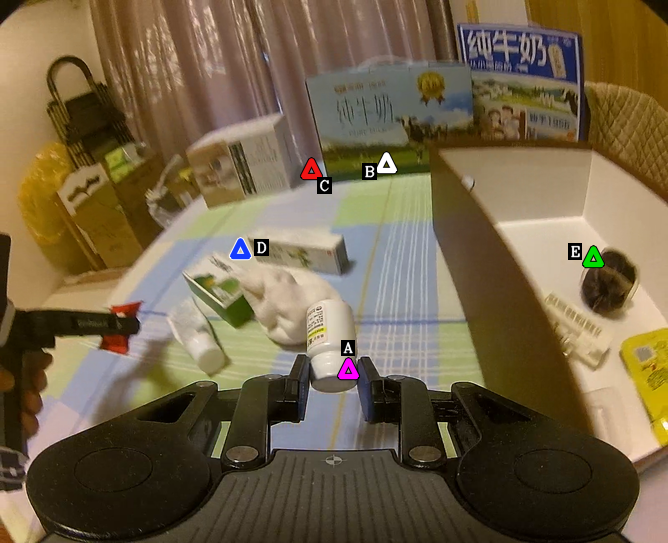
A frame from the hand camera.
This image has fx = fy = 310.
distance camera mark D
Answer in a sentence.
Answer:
It's roughly 0.444 m from the lens.
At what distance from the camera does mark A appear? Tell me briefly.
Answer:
Roughly 0.127 m.
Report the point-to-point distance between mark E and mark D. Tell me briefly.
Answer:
Roughly 0.484 m in a straight line.
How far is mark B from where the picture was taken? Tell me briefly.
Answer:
Roughly 0.509 m from the viewpoint.
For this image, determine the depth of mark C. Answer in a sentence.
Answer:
It's 0.636 m away.
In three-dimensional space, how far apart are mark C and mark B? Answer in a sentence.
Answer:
My estimate is 0.193 m.
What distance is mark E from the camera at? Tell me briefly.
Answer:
Estimated at 0.282 m.
